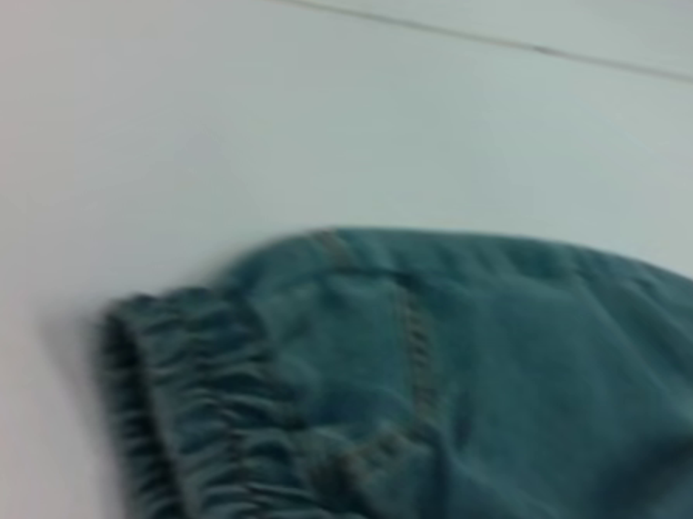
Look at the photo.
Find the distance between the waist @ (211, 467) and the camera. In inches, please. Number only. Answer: 10.4
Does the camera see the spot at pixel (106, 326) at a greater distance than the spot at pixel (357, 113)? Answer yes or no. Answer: No.
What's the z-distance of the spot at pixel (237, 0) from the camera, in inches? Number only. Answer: 17.2
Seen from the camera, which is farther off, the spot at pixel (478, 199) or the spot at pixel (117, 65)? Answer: spot at pixel (478, 199)
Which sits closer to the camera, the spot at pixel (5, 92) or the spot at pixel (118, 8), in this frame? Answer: spot at pixel (5, 92)
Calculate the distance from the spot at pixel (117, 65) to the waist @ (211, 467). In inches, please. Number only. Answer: 6.8
